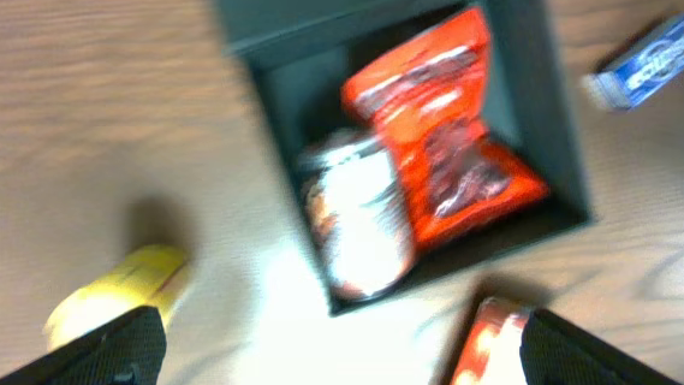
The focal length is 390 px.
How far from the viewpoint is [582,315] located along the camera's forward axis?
369 mm

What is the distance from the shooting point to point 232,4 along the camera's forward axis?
0.762 feet

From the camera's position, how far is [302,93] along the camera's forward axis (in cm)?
31.2

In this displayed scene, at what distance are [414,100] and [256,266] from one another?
0.186 metres

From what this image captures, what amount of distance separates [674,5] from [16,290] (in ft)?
1.965

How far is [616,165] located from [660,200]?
5.8 cm

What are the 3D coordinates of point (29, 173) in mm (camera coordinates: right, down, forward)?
(-246, -15, 302)

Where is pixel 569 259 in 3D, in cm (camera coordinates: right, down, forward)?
(20.8, 6.1, 35.8)

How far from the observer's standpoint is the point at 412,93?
27.8cm

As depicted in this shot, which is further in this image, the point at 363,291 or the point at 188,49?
the point at 188,49

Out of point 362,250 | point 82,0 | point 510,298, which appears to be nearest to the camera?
point 362,250

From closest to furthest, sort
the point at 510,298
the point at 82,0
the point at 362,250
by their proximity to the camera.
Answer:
the point at 362,250 < the point at 82,0 < the point at 510,298

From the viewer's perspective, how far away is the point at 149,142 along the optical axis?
1.007 ft

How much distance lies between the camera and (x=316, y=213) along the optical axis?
0.874ft

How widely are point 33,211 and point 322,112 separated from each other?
24.5 centimetres

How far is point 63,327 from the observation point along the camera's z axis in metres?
0.233

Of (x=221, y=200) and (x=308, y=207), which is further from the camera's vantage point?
(x=221, y=200)

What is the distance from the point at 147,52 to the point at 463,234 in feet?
0.921

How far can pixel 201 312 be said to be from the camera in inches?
13.15

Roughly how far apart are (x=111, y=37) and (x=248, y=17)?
135 mm

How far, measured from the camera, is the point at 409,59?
0.275 metres

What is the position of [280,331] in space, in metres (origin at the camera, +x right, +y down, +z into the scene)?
(-0.054, 0.122, 0.344)
